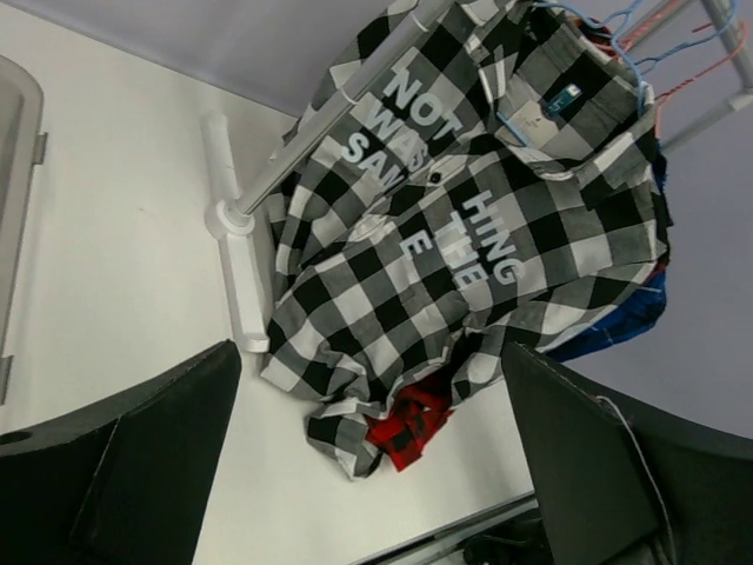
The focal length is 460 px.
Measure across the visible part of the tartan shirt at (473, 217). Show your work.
True span ≈ 49.0 cm
Endpoints: (295, 396), (624, 67)
Apparent span = √((624 - 295)² + (396 - 67)²) = 465 px
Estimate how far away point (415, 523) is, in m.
0.58
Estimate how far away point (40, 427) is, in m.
0.08
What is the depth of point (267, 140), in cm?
74.9
